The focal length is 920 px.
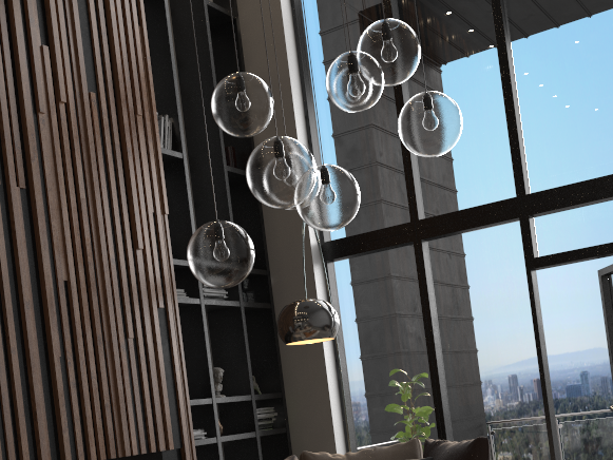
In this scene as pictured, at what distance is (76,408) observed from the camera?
5.34 metres

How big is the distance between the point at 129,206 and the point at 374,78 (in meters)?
3.49

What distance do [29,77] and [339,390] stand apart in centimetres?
342

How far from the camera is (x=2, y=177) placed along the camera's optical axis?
5315 millimetres

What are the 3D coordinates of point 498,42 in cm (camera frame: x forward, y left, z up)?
(711, -141, 134)

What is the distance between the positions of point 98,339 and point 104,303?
0.25m

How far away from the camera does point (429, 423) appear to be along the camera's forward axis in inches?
281

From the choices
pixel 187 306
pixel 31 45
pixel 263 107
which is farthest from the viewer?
pixel 187 306

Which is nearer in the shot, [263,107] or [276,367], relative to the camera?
[263,107]

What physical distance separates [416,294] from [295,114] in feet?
5.86

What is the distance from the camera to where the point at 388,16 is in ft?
25.0

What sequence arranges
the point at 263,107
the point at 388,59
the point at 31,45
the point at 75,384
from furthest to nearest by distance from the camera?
the point at 31,45, the point at 75,384, the point at 263,107, the point at 388,59

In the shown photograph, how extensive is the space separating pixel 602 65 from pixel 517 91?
623 millimetres

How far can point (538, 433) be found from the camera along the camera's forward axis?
6.69 metres

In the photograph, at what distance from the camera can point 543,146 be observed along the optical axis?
6.95 metres

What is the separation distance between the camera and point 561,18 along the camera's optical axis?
6996 mm

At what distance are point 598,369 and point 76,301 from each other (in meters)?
20.3

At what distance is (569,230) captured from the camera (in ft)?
22.2

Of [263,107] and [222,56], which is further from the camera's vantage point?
[222,56]

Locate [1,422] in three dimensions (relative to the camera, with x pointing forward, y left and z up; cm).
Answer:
(487, 165, -103)

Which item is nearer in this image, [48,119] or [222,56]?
[48,119]

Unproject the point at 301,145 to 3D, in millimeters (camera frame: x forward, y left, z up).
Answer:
(3138, 17, 272)

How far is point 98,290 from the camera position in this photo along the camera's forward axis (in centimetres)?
575
